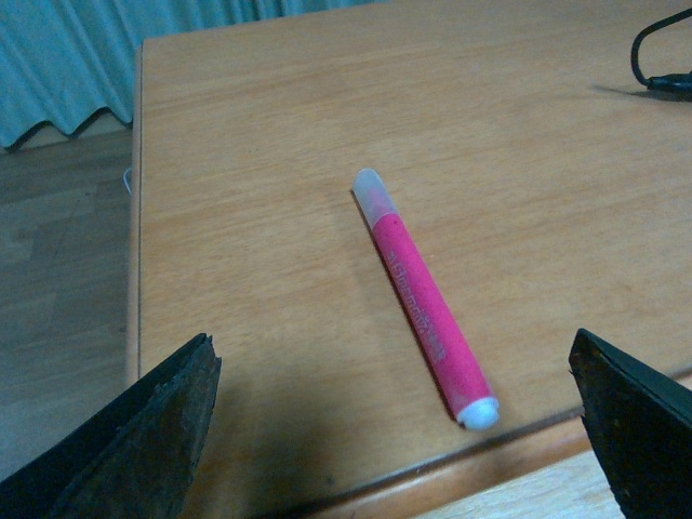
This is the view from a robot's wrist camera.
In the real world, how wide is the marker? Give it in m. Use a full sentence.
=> The true width of the marker is 0.015 meters.
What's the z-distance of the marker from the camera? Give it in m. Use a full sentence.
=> Measured from the camera, the marker is 0.165 meters away.
